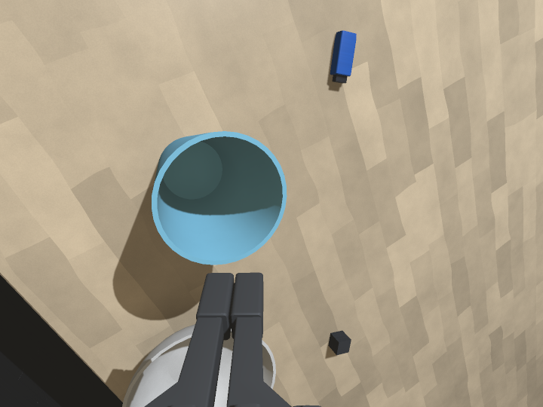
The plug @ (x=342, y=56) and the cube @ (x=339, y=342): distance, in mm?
328 millimeters

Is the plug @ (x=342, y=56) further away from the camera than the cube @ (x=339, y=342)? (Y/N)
N

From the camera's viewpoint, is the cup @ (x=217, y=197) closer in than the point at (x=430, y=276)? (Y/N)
Y

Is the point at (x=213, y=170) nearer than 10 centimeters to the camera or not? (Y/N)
N

